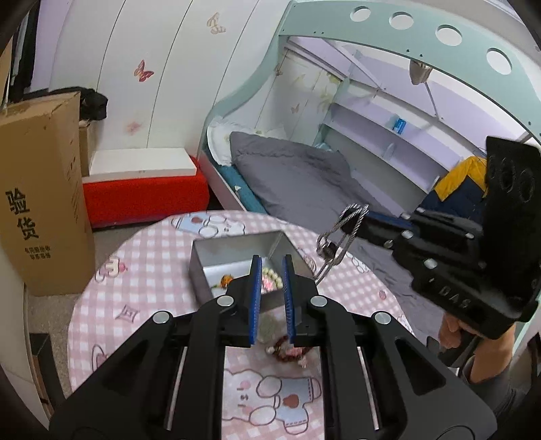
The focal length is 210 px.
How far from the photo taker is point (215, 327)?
0.063 metres

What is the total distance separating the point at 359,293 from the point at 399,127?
150.4cm

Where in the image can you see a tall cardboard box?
(37, 203)

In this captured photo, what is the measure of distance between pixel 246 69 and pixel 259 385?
152.0cm

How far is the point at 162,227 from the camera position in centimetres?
31.9

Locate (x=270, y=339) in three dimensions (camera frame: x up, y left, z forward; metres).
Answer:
(-0.169, 0.002, 0.235)

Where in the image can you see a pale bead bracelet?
(270,276)

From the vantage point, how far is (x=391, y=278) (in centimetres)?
78.7

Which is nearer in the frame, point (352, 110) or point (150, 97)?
point (150, 97)

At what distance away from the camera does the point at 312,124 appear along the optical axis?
1.837m

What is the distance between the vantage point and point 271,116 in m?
1.555

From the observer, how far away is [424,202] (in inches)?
42.66

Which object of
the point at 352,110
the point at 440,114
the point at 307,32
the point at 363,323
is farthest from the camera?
the point at 352,110

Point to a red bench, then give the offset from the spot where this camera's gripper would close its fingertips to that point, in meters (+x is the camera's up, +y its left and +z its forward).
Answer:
(145, 196), offset (0.099, 0.680, 0.850)

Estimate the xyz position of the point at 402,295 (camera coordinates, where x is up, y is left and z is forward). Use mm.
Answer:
(-372, -560, 720)

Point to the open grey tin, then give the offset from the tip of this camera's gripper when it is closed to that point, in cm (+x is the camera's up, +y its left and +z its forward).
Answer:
[236, 240], offset (-0.9, 4.8, 15.4)

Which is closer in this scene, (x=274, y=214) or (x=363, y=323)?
(x=363, y=323)

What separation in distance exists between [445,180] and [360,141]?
82.8 cm

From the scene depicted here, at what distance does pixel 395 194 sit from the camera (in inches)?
58.31

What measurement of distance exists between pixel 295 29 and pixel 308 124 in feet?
3.114

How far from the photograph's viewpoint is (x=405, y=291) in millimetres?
743
